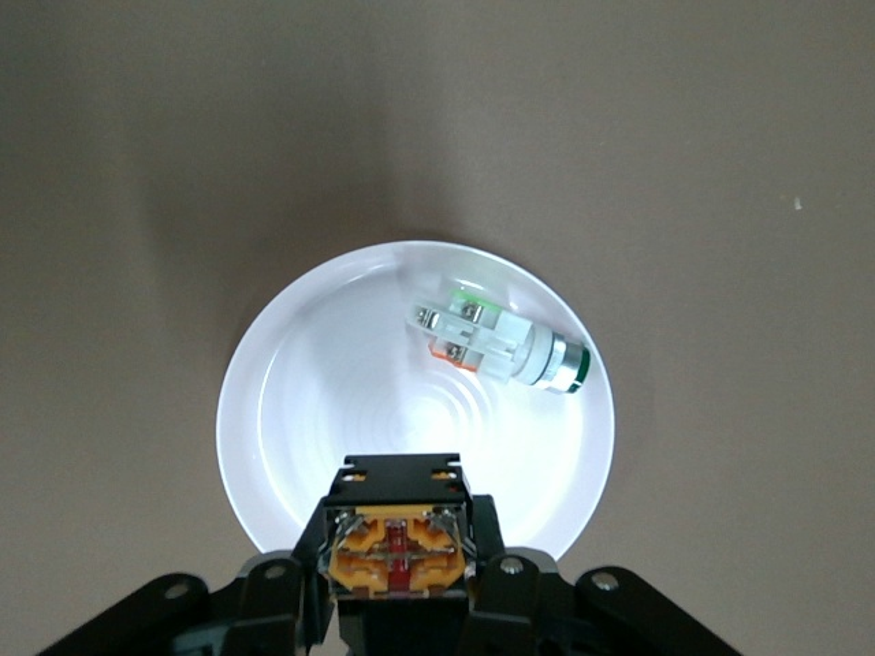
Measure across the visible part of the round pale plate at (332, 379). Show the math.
True size: about 18.0 cm
Edge pixels: (222, 393), (612, 402)
Size in the image = sqrt((612 - 222)^2 + (402 - 393)^2) = 390 px
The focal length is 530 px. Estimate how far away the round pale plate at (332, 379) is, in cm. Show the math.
Distance = focal length * true size / size in the image = 530 * 18.0 / 390 = 24.5 cm
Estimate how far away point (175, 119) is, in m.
0.229
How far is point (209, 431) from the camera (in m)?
0.254
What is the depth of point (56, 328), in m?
0.241
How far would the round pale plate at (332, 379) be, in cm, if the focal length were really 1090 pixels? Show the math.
Distance = focal length * true size / size in the image = 1090 * 18.0 / 390 = 50.3 cm
